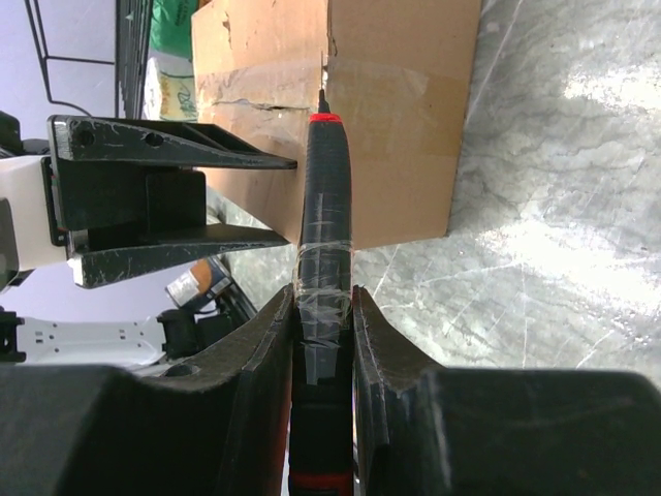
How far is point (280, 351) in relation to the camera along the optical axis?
0.10m

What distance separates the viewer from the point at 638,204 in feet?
0.59

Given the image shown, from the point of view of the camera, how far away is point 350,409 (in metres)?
0.11

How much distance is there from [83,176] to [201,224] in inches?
3.53

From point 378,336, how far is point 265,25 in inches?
8.78

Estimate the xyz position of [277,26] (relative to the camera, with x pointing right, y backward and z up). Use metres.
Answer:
(-0.036, -0.235, 0.128)

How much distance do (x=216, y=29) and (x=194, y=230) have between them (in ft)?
0.58

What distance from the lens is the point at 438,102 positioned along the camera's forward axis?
234 millimetres

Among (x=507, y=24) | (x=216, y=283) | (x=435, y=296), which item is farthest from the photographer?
(x=216, y=283)

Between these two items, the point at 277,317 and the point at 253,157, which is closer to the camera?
the point at 277,317

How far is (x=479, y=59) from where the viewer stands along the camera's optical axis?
0.24 metres

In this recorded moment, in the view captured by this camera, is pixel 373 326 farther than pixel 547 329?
No

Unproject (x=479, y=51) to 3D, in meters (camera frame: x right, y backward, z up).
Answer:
(0.084, -0.240, 0.116)

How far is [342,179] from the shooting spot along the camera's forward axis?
0.14 meters

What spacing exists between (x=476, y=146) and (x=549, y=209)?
62 millimetres

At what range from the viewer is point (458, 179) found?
266 mm

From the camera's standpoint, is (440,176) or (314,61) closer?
(314,61)

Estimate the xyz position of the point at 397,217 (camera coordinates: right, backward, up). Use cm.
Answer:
(3.5, -24.4, 1.7)

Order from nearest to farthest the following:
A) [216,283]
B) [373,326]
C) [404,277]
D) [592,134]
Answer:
[373,326], [592,134], [404,277], [216,283]

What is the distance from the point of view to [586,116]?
0.636 feet

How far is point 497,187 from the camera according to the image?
241 mm

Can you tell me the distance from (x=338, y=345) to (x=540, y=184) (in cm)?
16.1

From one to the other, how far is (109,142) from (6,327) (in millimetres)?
404
